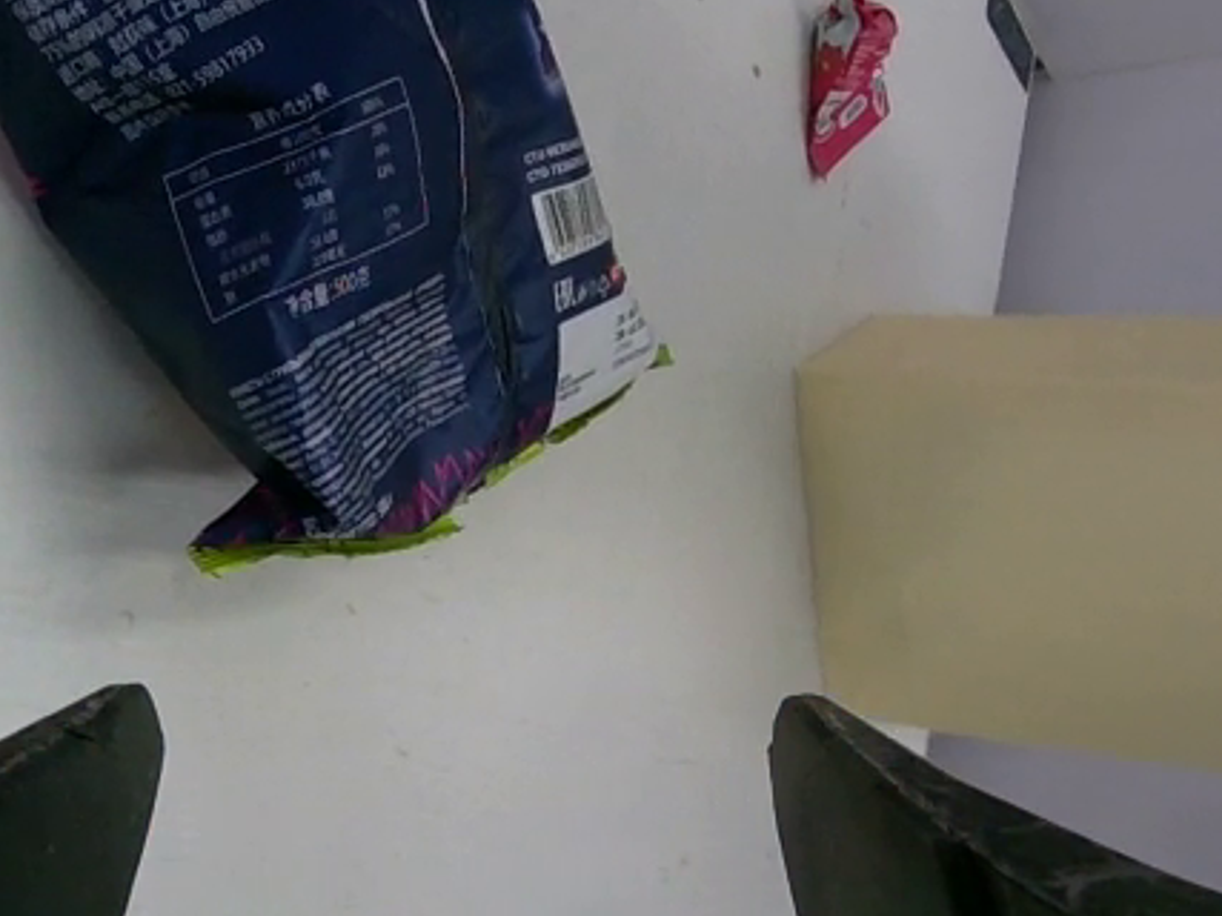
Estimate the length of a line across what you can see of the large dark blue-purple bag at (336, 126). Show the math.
Actual size ~ 13.0 cm
Endpoints: (72, 253), (542, 29)
Apparent size = sqrt((542 - 72)**2 + (253 - 29)**2) = 521 px
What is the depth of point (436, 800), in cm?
40.9
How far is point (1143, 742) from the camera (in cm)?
53.1
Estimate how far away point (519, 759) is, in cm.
44.3
